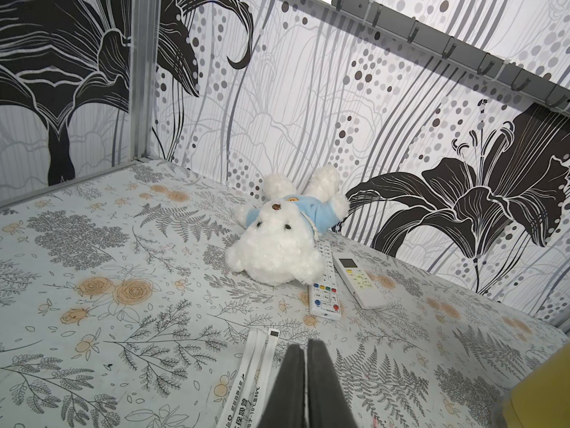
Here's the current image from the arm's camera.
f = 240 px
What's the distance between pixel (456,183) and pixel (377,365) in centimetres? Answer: 43.4
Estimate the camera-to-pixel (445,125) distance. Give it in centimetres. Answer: 49.8
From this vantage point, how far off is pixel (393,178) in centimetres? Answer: 56.3
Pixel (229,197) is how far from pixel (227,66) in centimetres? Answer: 27.2
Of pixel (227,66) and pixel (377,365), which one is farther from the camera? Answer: pixel (227,66)
